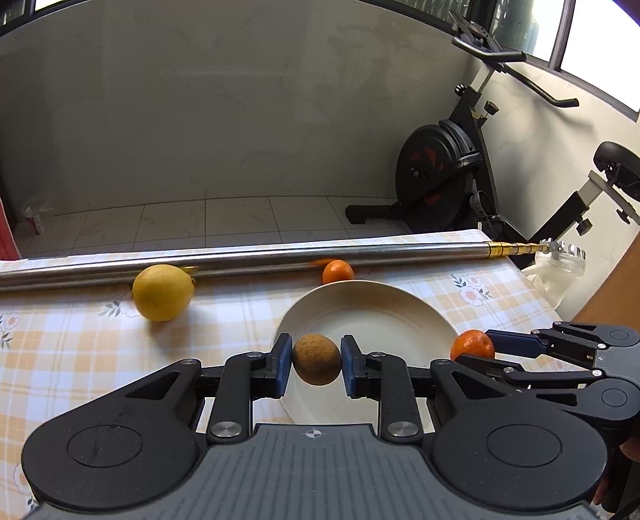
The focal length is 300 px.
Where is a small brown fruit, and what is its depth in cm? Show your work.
Location: (316, 360)
Edge pixels: (316, 334), (316, 385)
Apparent span = 385 - 334 = 51 px
Actual span ≈ 2.2 cm
Depth = focal length · actual span / apparent span = 300 · 2.2 / 51 = 12.9 cm
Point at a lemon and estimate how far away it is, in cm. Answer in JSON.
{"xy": [163, 289], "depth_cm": 24.7}
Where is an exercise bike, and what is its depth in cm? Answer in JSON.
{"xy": [445, 187], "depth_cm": 107.0}
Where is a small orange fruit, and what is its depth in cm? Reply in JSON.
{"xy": [472, 342], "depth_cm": 21.2}
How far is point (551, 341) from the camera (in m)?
0.181
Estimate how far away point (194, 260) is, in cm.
31.2
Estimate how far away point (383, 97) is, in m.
1.175
